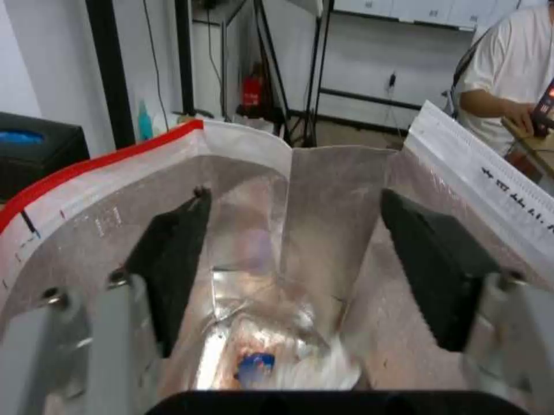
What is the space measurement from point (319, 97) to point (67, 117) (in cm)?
234.9

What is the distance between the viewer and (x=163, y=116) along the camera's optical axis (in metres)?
1.09

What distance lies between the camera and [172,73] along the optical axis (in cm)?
114.9

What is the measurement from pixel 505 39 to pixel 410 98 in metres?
1.38

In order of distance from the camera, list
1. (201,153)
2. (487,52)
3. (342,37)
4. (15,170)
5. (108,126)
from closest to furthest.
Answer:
1. (201,153)
2. (15,170)
3. (108,126)
4. (487,52)
5. (342,37)

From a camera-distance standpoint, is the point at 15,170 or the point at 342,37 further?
the point at 342,37

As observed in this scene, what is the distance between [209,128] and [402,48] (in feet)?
8.95

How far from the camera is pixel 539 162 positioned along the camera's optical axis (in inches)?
42.33

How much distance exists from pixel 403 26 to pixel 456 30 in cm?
41.3

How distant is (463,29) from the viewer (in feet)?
7.54

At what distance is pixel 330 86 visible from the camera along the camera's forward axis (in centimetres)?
271.5

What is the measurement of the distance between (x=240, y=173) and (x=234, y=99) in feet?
6.61

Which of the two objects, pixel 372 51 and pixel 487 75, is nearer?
pixel 487 75

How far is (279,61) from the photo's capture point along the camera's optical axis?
2626mm

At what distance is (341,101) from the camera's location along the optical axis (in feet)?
9.06

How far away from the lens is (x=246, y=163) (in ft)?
0.94

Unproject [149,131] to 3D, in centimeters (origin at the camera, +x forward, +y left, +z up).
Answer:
(91.8, 42.0, 19.2)

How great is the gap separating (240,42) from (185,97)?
1.10 m

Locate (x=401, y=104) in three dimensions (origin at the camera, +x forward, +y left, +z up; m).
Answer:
(2.737, -1.214, 0.772)

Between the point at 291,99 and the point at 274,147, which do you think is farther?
the point at 291,99

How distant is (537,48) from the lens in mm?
1339

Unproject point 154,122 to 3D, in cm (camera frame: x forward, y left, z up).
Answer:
(101.8, 44.5, 23.8)

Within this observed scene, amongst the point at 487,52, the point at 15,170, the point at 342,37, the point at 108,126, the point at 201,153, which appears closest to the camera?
the point at 201,153
